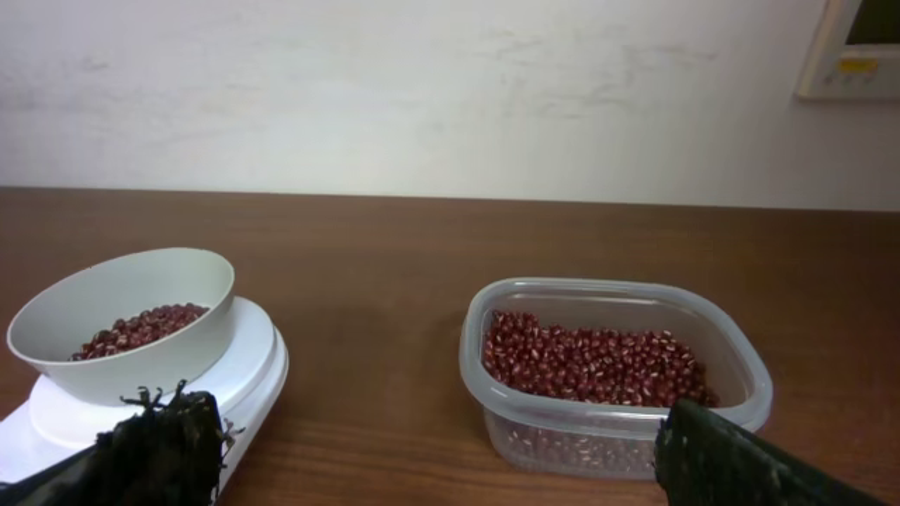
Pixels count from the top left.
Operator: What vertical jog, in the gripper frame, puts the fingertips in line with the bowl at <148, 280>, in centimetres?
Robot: 8.4cm down.
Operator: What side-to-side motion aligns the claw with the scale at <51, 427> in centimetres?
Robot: 22.5cm to the left.
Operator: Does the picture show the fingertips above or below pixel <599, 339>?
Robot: Below.
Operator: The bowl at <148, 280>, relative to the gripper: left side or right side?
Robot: Left.
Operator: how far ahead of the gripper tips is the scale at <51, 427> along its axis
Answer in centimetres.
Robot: About 11.9cm.
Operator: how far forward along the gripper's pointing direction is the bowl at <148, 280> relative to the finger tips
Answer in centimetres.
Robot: About 21.8cm.
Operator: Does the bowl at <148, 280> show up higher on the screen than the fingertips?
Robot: Yes.
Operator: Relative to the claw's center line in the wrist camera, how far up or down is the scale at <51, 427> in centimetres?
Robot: 12.7cm down.
